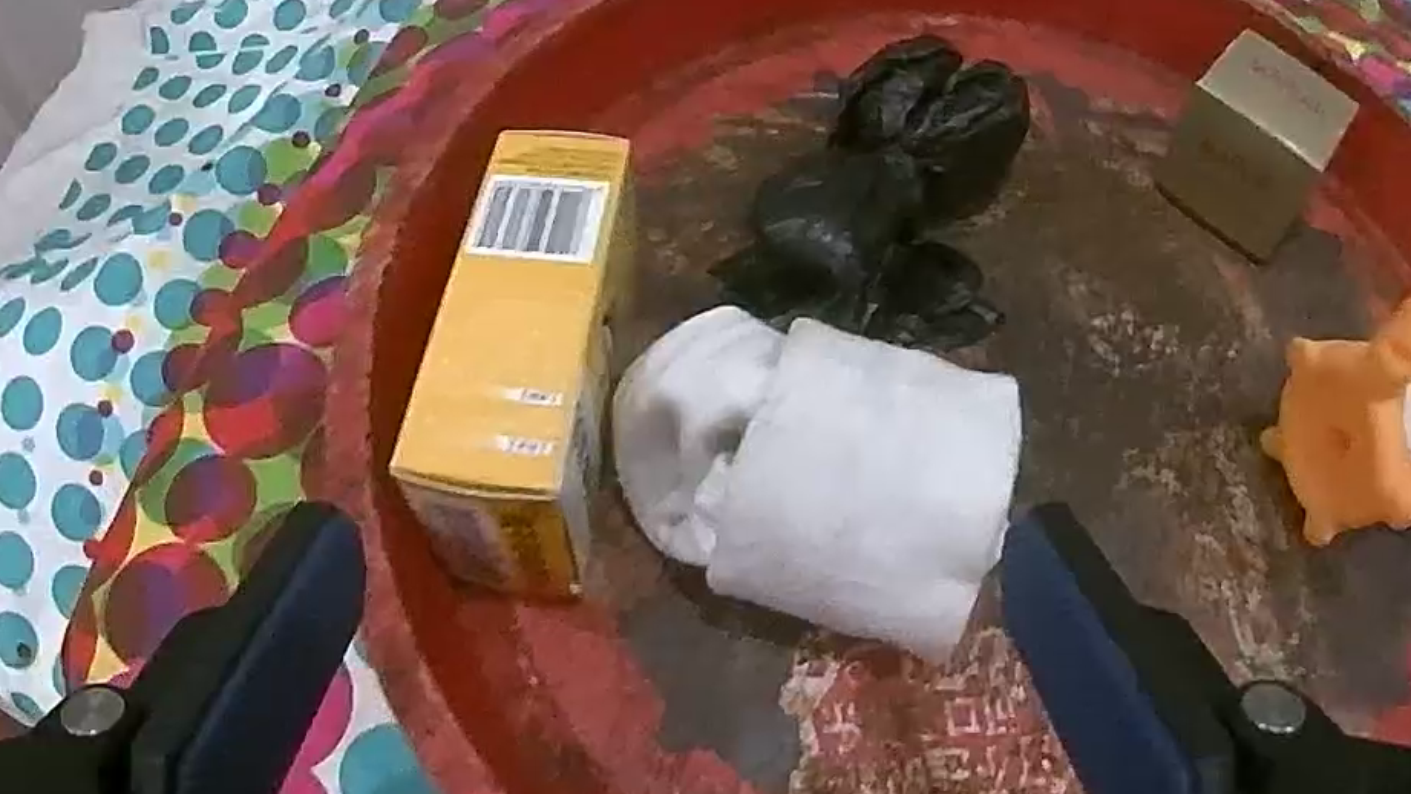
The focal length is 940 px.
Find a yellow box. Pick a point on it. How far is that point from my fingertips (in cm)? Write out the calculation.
Where the fingertips would meet: pixel (681, 508), depth: about 13.1 cm
Yellow box: pixel (495, 463), depth: about 15.3 cm
Forward = object depth - fingertip depth = 15.3 - 13.1 = 2.2 cm
Right of the fingertips: about -3.1 cm
Down from the fingertips: about -0.1 cm
Total distance = sqrt(forward^2 + right^2 + down^2) = sqrt(2.2^2 + (-3.1)^2 + (-0.1)^2) = 3.8 cm
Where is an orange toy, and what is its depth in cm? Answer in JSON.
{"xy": [1388, 428], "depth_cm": 16.1}
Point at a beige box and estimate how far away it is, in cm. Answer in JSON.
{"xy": [1261, 131], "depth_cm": 22.1}
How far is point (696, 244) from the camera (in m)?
0.251
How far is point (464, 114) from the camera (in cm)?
23.0
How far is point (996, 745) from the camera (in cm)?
16.6
